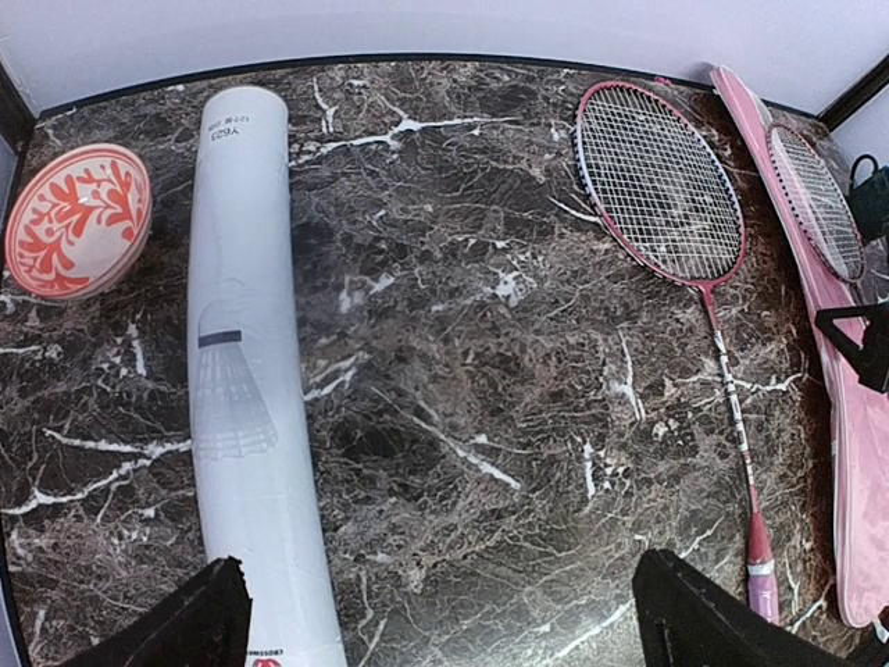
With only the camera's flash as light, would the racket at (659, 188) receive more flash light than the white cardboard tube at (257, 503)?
no
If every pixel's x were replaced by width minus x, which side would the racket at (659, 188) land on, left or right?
left
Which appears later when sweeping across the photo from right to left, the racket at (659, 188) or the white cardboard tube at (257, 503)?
the white cardboard tube
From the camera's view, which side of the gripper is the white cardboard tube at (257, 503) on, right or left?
left
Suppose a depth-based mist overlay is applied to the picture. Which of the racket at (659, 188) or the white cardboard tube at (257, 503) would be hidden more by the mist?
the racket
